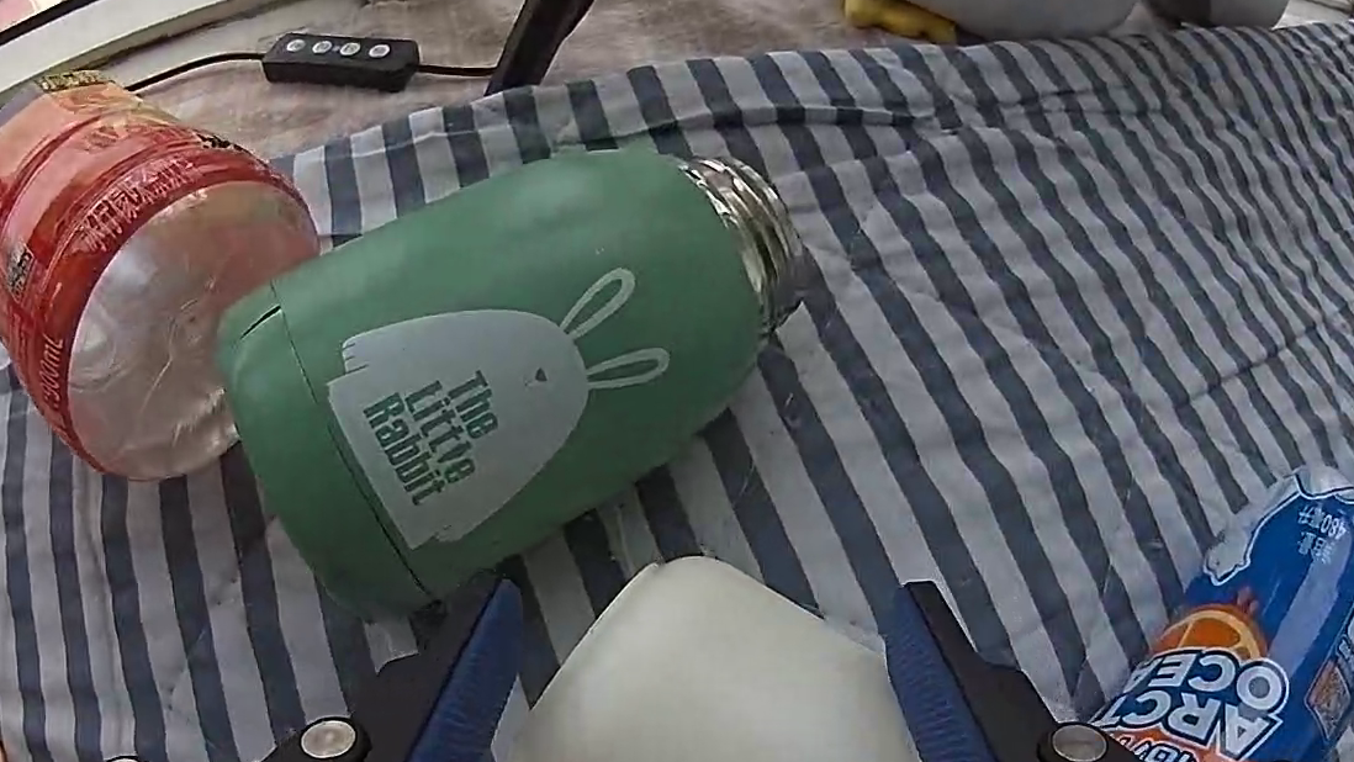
required jaw opening for the green flask at <477, 368>: 69 mm
nearer to lens (the striped blanket at <1121, 279> / the green flask at <477, 368>): the green flask
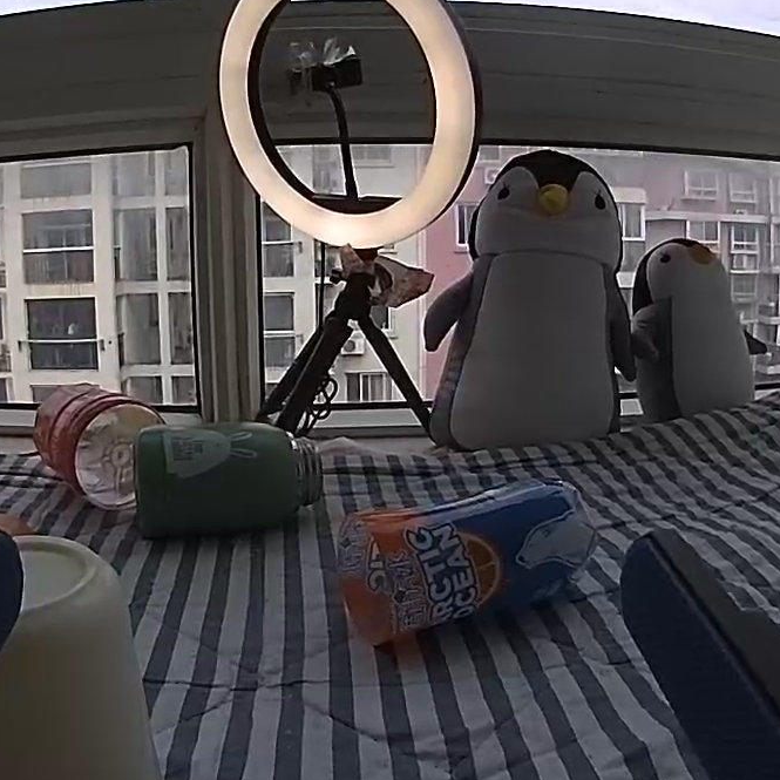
required jaw opening for the green jar at <207, 480>: 73 mm
